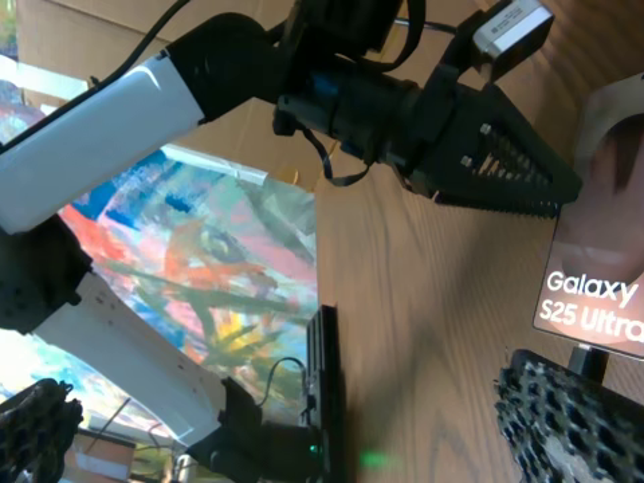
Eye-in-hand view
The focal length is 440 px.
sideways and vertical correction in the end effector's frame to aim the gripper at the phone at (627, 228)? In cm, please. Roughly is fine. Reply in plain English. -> The alignment correction needed for the phone at (627, 228) in the gripper frame is 19 cm right and 2 cm down.
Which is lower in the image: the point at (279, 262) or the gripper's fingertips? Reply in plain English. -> In the image, the gripper's fingertips appear lower than the point at (279, 262).
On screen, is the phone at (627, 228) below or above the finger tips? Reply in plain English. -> In the image, the phone at (627, 228) is above the finger tips.
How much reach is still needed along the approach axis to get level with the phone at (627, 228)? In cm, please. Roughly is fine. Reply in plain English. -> The forward offset of the phone at (627, 228) from the gripper's fingertips along the tool axis is 14 cm.
